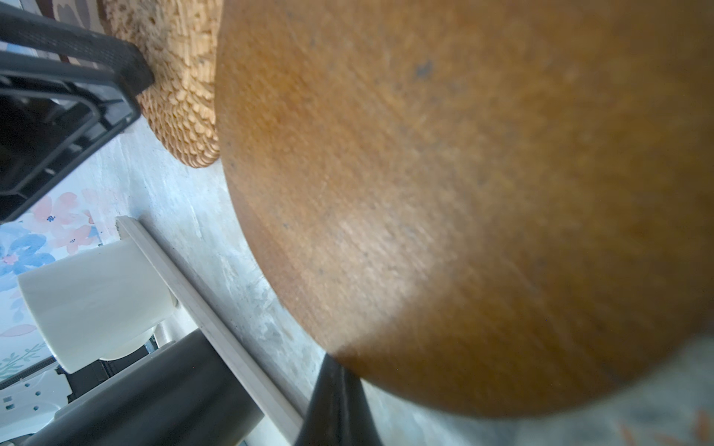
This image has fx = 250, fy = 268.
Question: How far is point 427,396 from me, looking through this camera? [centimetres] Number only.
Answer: 6.3

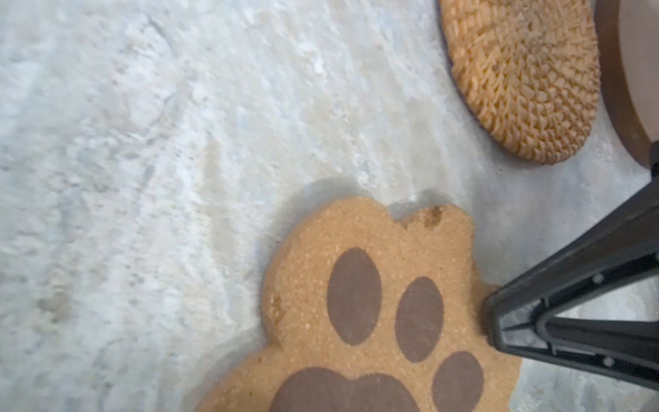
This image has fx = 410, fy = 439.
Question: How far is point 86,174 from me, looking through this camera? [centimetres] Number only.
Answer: 8.4

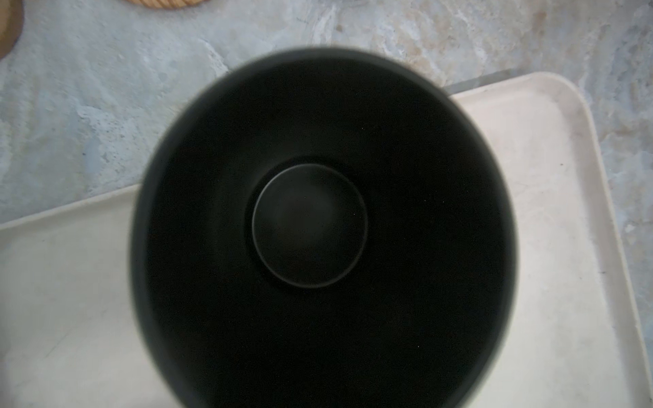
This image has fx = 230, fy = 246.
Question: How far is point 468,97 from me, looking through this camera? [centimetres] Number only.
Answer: 14.5

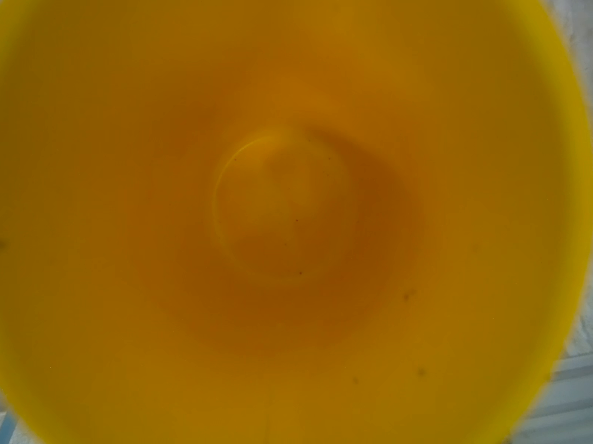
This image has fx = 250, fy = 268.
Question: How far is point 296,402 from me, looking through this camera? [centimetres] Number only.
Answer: 6.6

